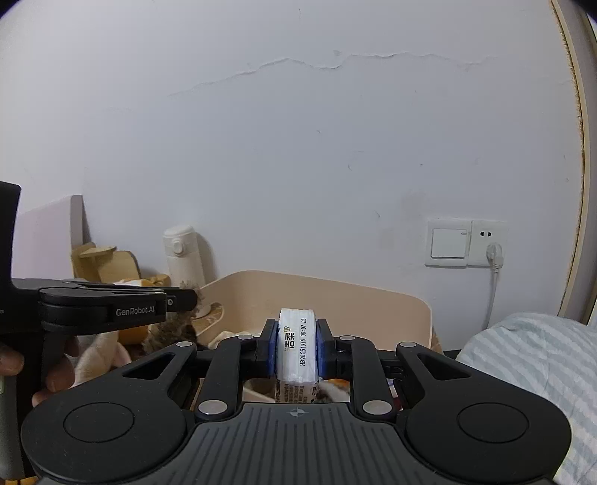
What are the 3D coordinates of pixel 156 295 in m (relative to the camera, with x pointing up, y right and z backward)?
(-0.021, -0.087, -0.156)

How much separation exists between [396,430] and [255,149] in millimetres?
481

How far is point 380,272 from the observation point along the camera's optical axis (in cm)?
50.2

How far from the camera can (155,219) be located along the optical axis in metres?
0.544

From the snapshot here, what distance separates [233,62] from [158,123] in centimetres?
19.2

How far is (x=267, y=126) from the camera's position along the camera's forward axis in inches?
17.35

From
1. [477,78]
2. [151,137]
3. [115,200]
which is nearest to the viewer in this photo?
[477,78]

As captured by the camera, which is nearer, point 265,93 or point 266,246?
point 265,93

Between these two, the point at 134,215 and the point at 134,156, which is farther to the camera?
the point at 134,215

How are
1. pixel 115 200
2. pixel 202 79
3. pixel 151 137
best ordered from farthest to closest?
pixel 115 200, pixel 151 137, pixel 202 79

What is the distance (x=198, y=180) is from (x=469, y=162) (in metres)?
0.500

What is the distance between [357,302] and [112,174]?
592 millimetres

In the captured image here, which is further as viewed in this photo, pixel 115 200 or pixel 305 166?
pixel 115 200

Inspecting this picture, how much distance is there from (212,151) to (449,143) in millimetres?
424

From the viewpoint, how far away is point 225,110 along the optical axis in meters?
0.439

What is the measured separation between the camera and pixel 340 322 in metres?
0.387

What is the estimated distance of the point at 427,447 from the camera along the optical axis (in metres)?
0.042

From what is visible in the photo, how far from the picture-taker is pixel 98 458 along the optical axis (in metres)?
0.033

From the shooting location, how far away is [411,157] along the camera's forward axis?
418mm

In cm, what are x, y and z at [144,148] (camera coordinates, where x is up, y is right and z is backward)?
(23.8, -32.0, -48.8)

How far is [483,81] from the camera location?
33.4 cm

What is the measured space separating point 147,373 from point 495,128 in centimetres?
56.4

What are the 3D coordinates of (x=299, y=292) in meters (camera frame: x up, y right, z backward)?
(-0.045, 0.004, -0.407)
